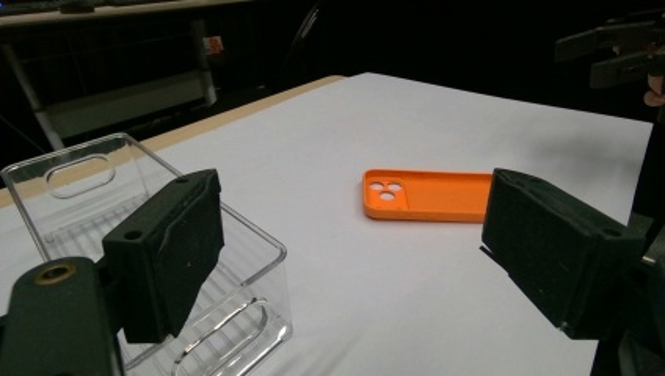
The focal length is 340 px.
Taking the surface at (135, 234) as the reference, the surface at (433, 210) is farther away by 11 in.
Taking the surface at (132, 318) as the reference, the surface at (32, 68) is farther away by 50 in.
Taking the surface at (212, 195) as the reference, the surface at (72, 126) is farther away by 53 in.
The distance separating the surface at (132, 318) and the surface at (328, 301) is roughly 8 in.
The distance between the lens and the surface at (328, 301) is 10 in.
